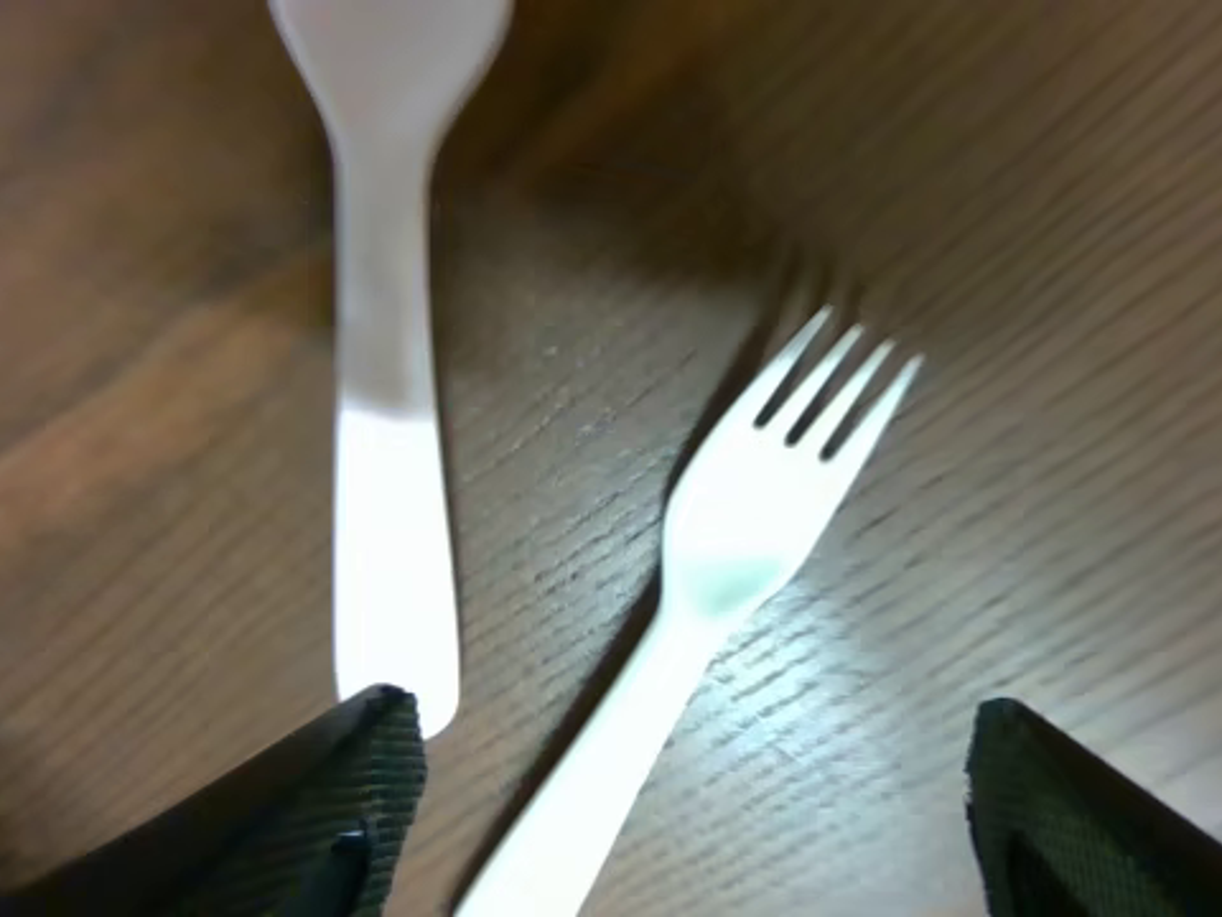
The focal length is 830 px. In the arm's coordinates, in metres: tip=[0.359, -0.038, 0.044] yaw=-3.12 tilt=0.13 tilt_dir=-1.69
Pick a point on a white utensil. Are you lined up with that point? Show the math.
White utensil: pixel (395, 54)
Where the gripper would land: (685, 559)
Gap right in the picture ≈ -0.043 m
Gap up in the picture ≈ 0.081 m
Picture right, in the arm's axes = (cos(yaw), sin(yaw)) = (cos(-3.12), sin(-3.12)) = (-1.000, -0.022)
Picture up, in the arm's axes = (-sin(yaw), cos(yaw)) = (0.022, -1.000)
Move = gap right * picture right + gap up * picture up = -0.043 * (-1.000, -0.022) + 0.081 * (0.022, -1.000) = (0.045, -0.080) m
Target = tip + move = (0.359, -0.038) + (0.045, -0.080) = (0.404, -0.118) m
Length of the move = sqrt(0.045^2 + (-0.080)^2) = 0.092 m
Lined up (within 0.02 m)? 0.092 >= 0.02, so no
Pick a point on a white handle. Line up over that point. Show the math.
White handle: pixel (535, 877)
Where the gripper would land: (685, 559)
Gap right in the picture ≈ -0.032 m
Gap up in the picture ≈ -0.075 m
Picture right, in the arm's axes = (cos(yaw), sin(yaw)) = (cos(-3.12), sin(-3.12)) = (-1.000, -0.022)
Picture up, in the arm's axes = (-sin(yaw), cos(yaw)) = (0.022, -1.000)
Move = gap right * picture right + gap up * picture up = -0.032 * (-1.000, -0.022) + (-0.075) * (0.022, -1.000) = (0.030, 0.076) m
Target = tip + move = (0.359, -0.038) + (0.030, 0.076) = (0.389, 0.038) m
Length of the move = sqrt(0.030^2 + 0.076^2) = 0.082 m
Already lined up (within 0.02 m)? 0.082 >= 0.02, so no
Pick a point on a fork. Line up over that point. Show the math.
Fork: pixel (762, 485)
Where the gripper would land: (685, 559)
Gap right in the picture ≈ 0.013 m
Gap up in the picture ≈ 0.014 m
Picture right, in the arm's axes = (cos(yaw), sin(yaw)) = (cos(-3.12), sin(-3.12)) = (-1.000, -0.022)
Picture up, in the arm's axes = (-sin(yaw), cos(yaw)) = (0.022, -1.000)
Move = gap right * picture right + gap up * picture up = 0.013 * (-1.000, -0.022) + 0.014 * (0.022, -1.000) = (-0.013, -0.014) m
Target = tip + move = (0.359, -0.038) + (-0.013, -0.014) = (0.346, -0.052) m
Length of the move = sqrt((-0.013)^2 + (-0.014)^2) = 0.019 m
Already lined up (within 0.02 m)? 0.019 < 0.02, so yes
